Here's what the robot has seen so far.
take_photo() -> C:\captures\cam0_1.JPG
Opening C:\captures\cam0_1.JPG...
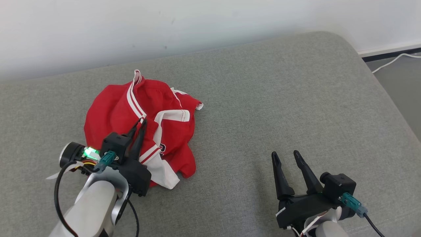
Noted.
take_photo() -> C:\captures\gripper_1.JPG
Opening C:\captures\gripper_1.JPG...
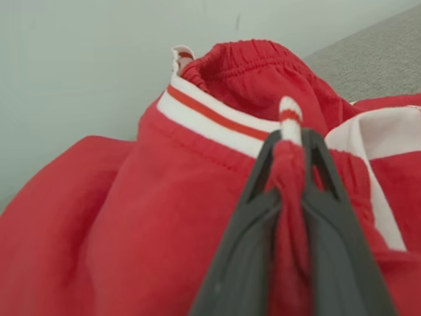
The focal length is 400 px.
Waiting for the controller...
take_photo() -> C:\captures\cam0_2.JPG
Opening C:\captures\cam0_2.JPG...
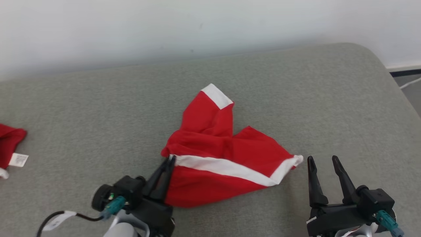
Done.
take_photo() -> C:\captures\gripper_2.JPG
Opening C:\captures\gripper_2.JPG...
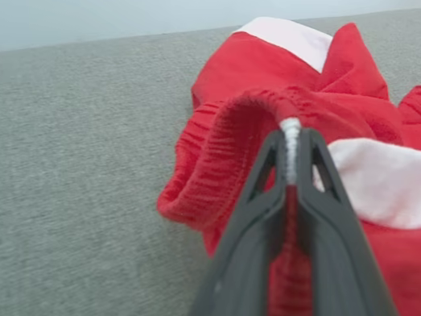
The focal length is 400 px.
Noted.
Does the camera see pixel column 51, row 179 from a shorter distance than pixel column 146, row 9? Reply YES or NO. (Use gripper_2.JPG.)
YES
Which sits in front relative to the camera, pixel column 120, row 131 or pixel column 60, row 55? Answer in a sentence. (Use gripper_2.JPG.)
Of pixel column 120, row 131 and pixel column 60, row 55, the lower depth value goes to pixel column 120, row 131.
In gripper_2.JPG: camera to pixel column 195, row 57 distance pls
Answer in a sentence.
The camera is separated from pixel column 195, row 57 by 326 mm.
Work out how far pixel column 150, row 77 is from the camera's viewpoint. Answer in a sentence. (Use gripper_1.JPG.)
From where the picture was taken, pixel column 150, row 77 is about 450 mm away.
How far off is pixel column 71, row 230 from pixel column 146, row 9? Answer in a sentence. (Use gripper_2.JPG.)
The 3D distance between pixel column 146, row 9 and pixel column 71, row 230 comes to 376 mm.
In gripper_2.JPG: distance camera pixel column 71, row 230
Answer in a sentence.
The distance from the camera to pixel column 71, row 230 comes out to 186 mm.
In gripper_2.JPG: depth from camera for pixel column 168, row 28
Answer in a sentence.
The depth of pixel column 168, row 28 is 518 mm.
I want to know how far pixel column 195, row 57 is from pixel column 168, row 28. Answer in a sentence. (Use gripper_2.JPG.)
A straight line from pixel column 195, row 57 to pixel column 168, row 28 would be 214 mm long.
